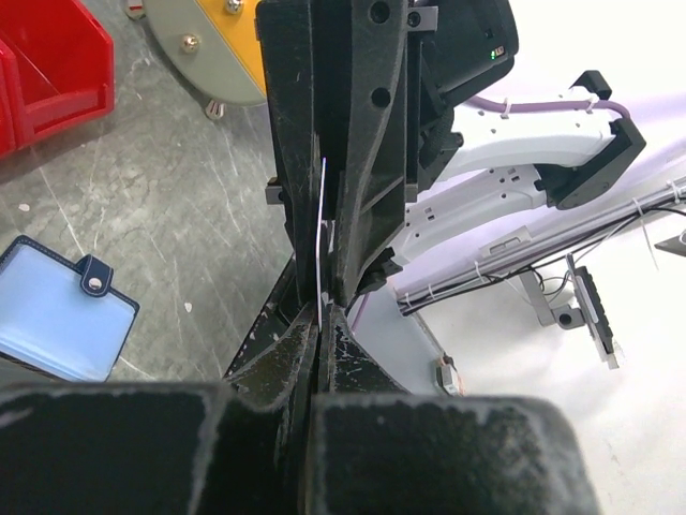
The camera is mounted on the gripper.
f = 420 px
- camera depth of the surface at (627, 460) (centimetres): 132.1
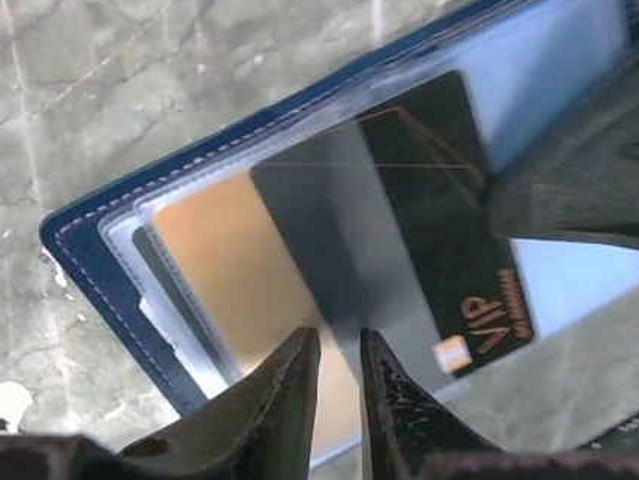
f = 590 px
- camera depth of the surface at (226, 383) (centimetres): 16.0
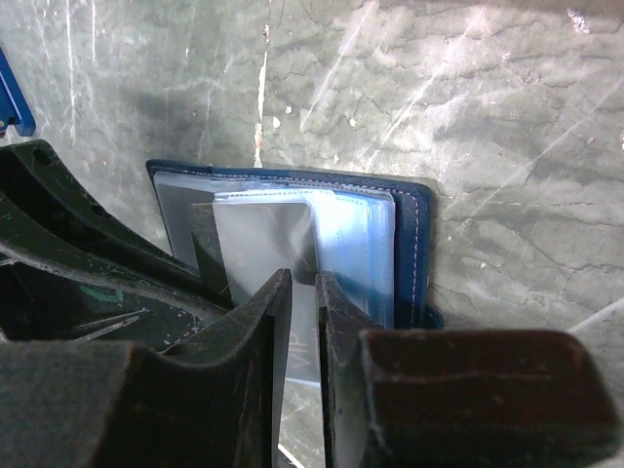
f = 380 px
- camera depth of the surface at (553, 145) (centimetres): 9.3
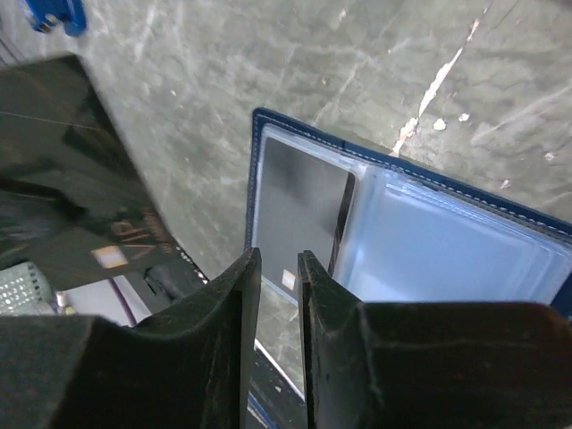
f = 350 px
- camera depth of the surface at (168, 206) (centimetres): 28.6
